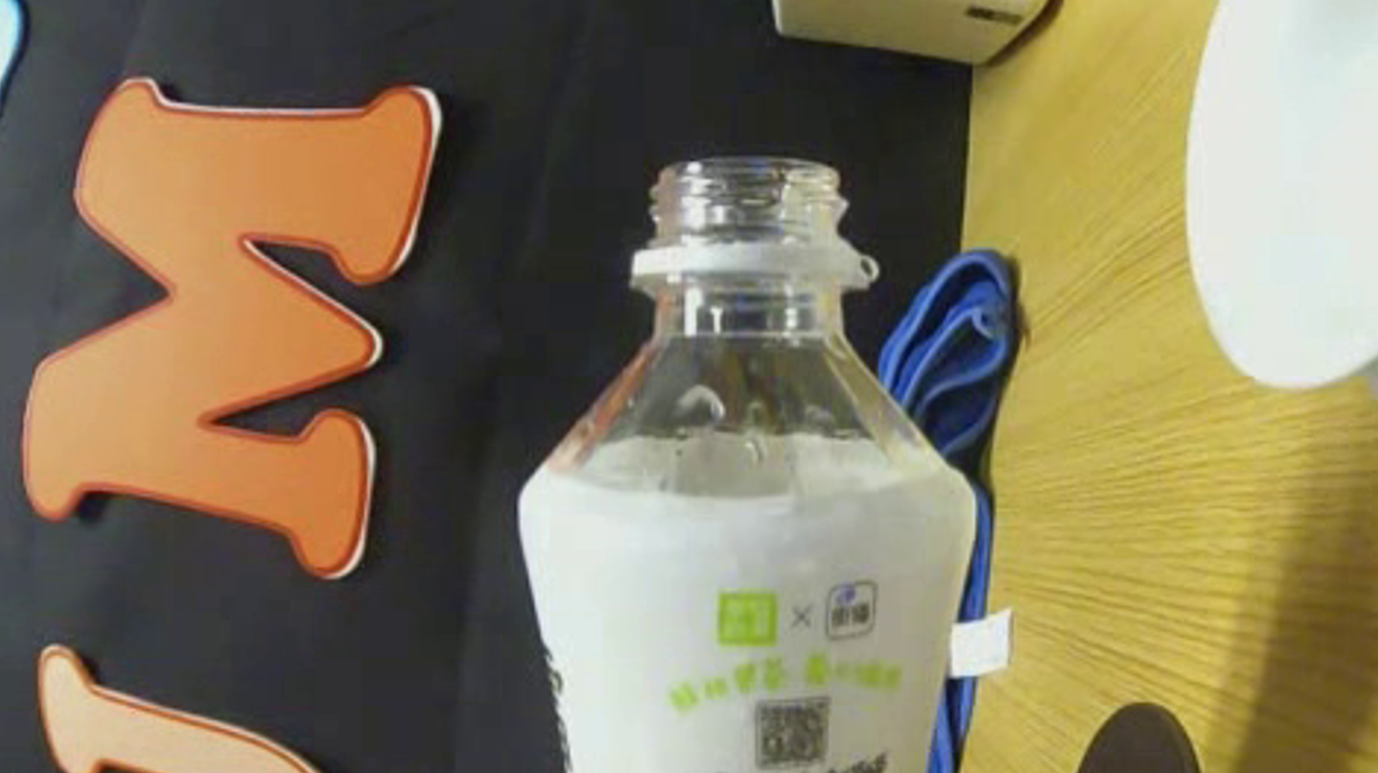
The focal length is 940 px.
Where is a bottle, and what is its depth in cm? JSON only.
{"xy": [744, 509], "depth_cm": 9.4}
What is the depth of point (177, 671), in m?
0.60
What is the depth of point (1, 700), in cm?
62.2
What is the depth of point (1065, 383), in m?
0.37
